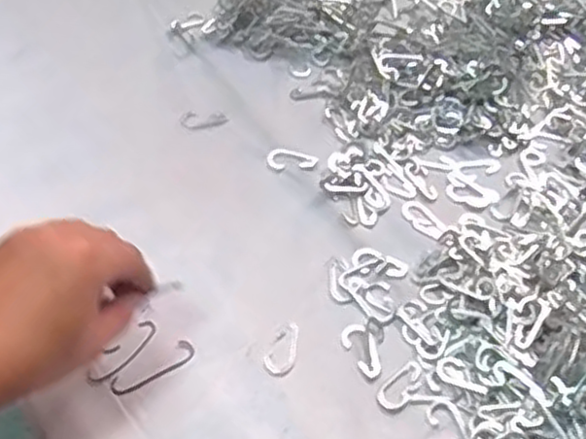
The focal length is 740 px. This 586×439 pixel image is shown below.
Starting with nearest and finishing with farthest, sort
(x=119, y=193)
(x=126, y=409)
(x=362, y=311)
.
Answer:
(x=126, y=409) → (x=362, y=311) → (x=119, y=193)

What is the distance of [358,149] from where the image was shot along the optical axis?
57.7 cm

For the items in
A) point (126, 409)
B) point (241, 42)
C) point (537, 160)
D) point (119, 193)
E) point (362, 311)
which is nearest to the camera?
point (126, 409)

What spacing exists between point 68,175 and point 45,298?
0.22 m

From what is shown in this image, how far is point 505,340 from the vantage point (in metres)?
0.46

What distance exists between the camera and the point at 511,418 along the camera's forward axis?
43.4cm

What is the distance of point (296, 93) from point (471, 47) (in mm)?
160

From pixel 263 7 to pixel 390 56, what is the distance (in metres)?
0.12

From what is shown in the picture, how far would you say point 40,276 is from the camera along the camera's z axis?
13.39 inches

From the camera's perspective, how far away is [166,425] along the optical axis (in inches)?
16.59

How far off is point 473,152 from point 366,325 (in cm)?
19.1

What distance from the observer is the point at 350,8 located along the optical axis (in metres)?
0.66

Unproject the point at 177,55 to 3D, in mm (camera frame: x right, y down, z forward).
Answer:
(-100, -141, 638)

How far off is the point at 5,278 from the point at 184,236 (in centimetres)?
18.4

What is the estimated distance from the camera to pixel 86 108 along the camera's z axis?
58.5 cm

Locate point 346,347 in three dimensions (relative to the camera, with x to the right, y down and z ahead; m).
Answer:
(0.033, 0.079, 0.463)

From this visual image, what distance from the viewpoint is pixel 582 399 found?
43.2 centimetres

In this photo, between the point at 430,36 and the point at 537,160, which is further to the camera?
the point at 430,36

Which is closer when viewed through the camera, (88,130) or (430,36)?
(88,130)

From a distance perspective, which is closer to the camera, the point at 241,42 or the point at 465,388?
the point at 465,388

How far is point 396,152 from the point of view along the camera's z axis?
57.8 cm

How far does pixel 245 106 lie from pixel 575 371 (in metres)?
0.32

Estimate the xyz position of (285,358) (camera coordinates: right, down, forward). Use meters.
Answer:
(-0.005, 0.085, 0.456)
